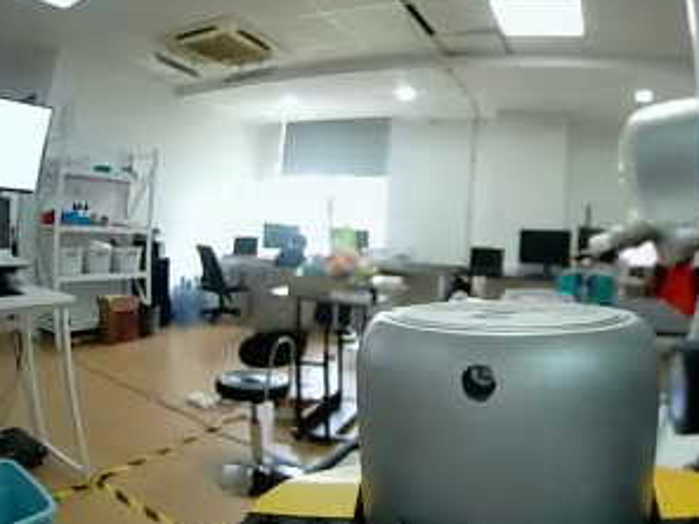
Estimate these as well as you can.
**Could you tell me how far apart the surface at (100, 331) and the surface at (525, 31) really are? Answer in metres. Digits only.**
4.32

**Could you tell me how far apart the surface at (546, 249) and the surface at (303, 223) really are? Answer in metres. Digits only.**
2.69

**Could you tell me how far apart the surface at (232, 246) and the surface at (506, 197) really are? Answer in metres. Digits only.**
3.28

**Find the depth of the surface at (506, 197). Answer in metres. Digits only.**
4.72

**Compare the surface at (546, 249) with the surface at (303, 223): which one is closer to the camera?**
surface at (546, 249)

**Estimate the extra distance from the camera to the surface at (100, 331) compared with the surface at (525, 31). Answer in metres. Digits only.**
0.95

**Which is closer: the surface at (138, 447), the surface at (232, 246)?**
surface at (138, 447)

